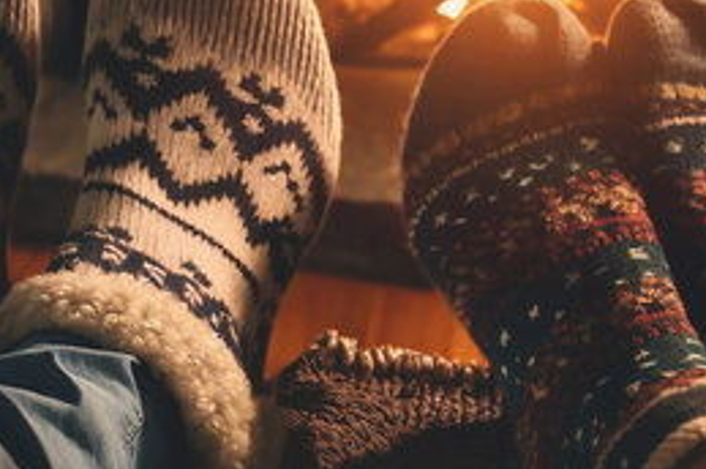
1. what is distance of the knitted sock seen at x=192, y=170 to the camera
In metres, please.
1.106 m
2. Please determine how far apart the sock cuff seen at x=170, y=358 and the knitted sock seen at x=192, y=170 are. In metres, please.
0.170 m
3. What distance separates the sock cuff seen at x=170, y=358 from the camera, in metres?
0.953 m
